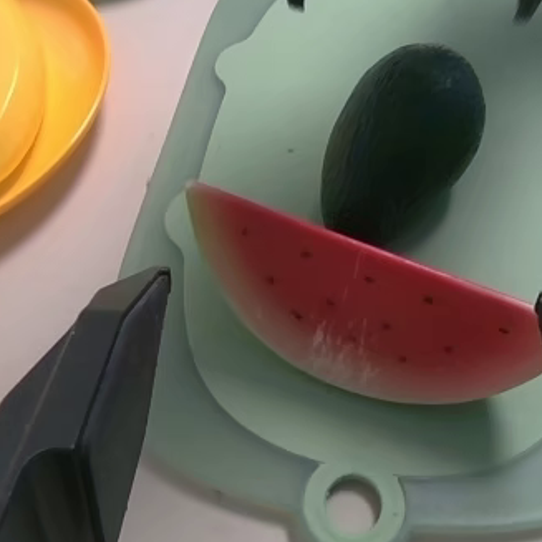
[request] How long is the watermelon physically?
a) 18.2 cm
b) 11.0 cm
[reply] b) 11.0 cm
